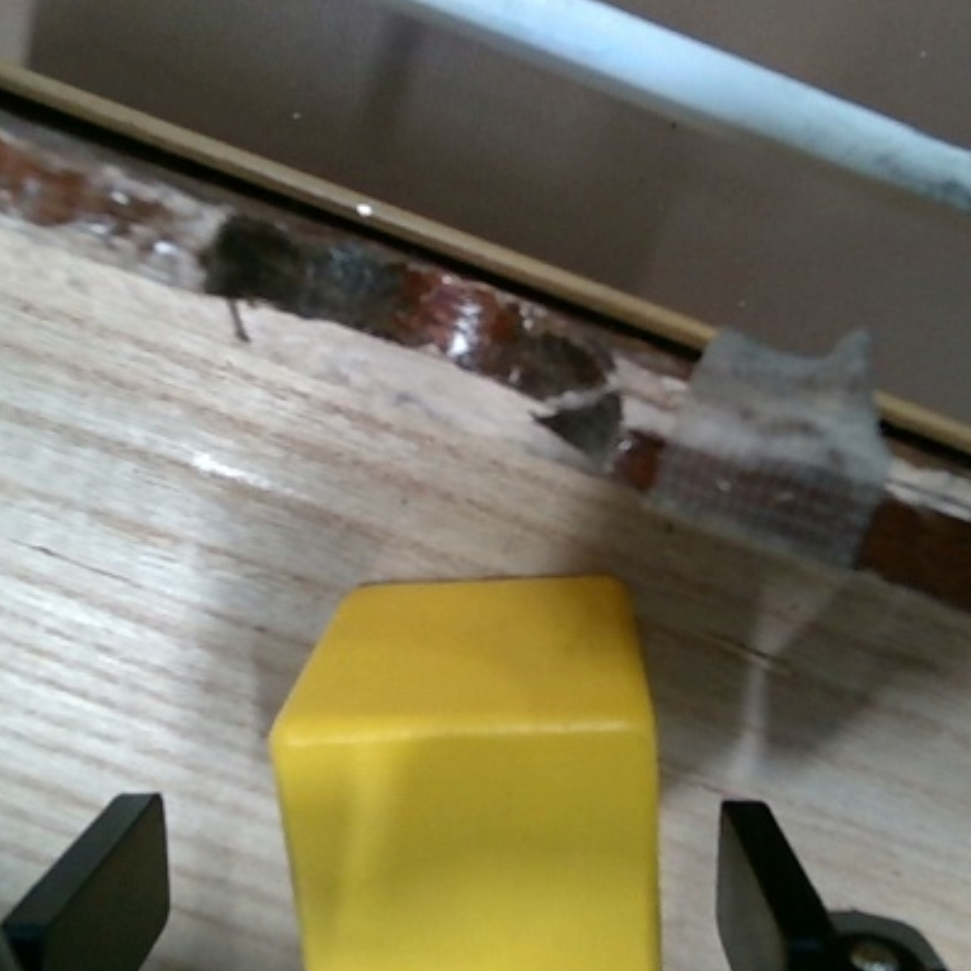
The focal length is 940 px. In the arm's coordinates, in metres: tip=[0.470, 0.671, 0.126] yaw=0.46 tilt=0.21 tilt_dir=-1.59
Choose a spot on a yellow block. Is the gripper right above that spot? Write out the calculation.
Yellow block: pixel (467, 751)
Going straight down, the gripper lands at: (451, 823)
Offset right in the image ≈ 0.009 m
Offset up in the image ≈ 0.039 m
Image right, in the arm's axes = (cos(yaw), sin(yaw)) = (cos(0.46), sin(0.46)) = (0.896, 0.444)
Image up, in the arm's axes = (-sin(yaw), cos(yaw)) = (-0.444, 0.896)
Move = offset right × image right + offset up × image up = 0.009 × (0.896, 0.444) + 0.039 × (-0.444, 0.896) = (-0.009, 0.039) m
Target = tip + move = (0.470, 0.671) + (-0.009, 0.039) = (0.461, 0.710) m
Distance to move = √((-0.009)² + 0.039²) = 0.040 m
Lined up (within 0.02 m)? 0.040 ≥ 0.02, so no
